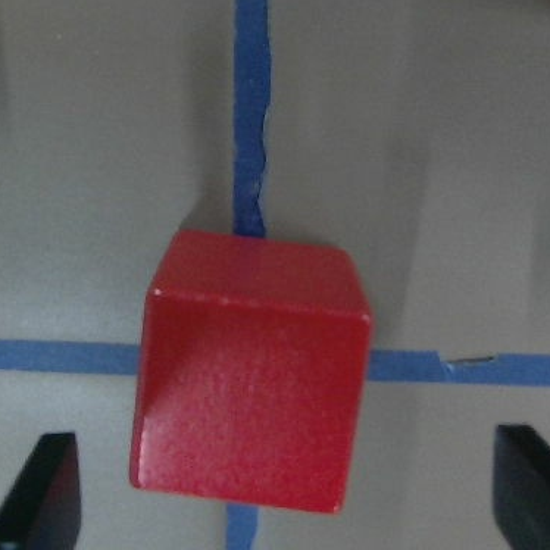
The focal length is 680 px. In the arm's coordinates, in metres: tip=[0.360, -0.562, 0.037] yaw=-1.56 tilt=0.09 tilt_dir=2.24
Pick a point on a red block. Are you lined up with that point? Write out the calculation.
Red block: pixel (259, 325)
Going straight down, the gripper lands at: (281, 445)
Error right in the image ≈ -0.005 m
Error up in the image ≈ 0.033 m
Image right, in the arm's axes = (cos(yaw), sin(yaw)) = (cos(-1.56), sin(-1.56)) = (0.011, -1.000)
Image up, in the arm's axes = (-sin(yaw), cos(yaw)) = (1.000, 0.011)
Move = error right × image right + error up × image up = -0.005 × (0.011, -1.000) + 0.033 × (1.000, 0.011) = (0.033, 0.005) m
New position = tip + move = (0.360, -0.562) + (0.033, 0.005) = (0.393, -0.557) m
Distance to move = √(0.033² + 0.005²) = 0.033 m
Lined up (within 0.02 m)? 0.033 ≥ 0.02, so no
